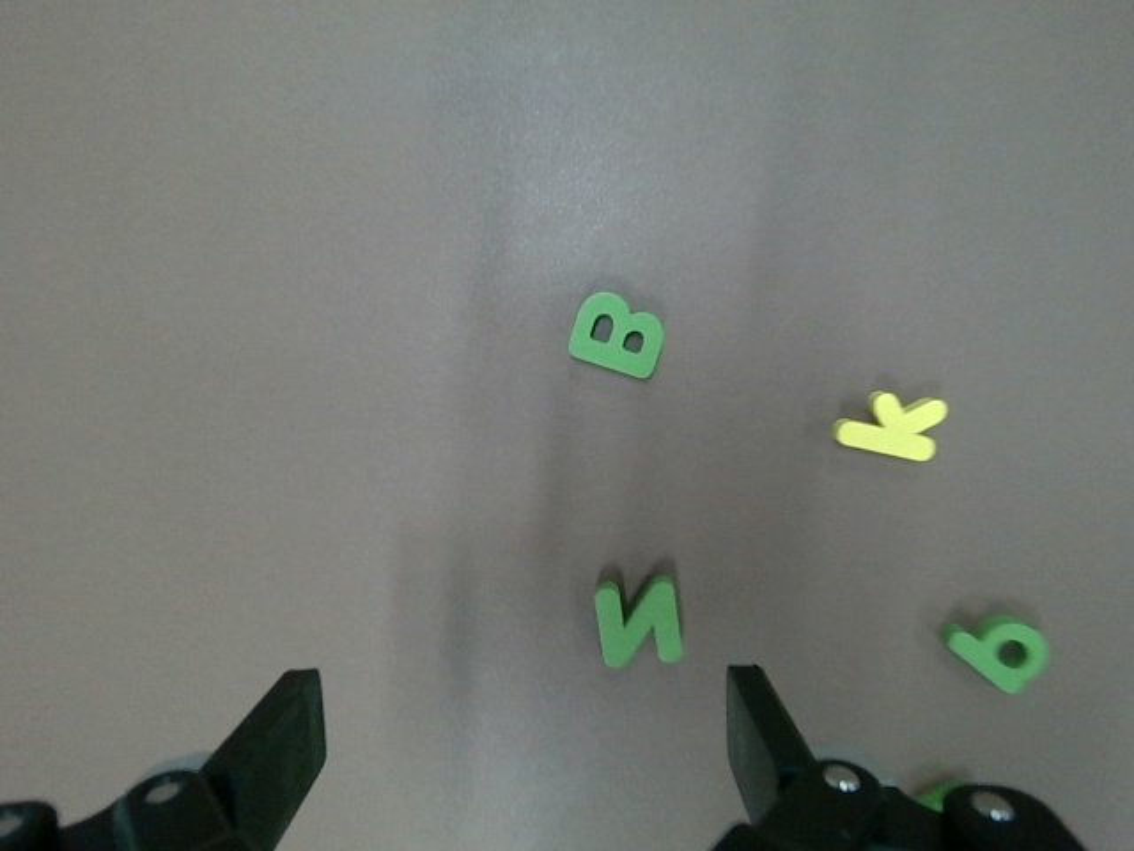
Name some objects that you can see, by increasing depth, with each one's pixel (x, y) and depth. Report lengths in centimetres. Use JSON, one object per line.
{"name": "yellow letter k", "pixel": [897, 431], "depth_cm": 23.7}
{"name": "green letter", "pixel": [613, 353], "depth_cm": 23.7}
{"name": "green letter", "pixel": [656, 610], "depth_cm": 25.1}
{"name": "green letter", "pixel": [1010, 653], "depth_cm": 25.2}

